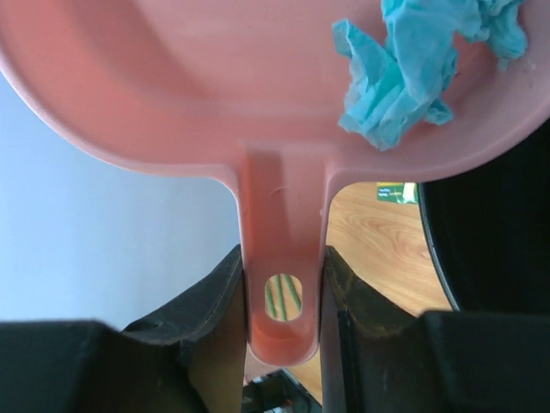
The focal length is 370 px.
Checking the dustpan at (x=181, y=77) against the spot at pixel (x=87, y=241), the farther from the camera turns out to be the spot at pixel (x=87, y=241).
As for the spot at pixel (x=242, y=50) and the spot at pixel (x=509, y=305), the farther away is the spot at pixel (x=509, y=305).
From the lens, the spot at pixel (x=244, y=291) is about 11 centimetres away.
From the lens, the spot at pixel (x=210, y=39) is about 11 centimetres away.
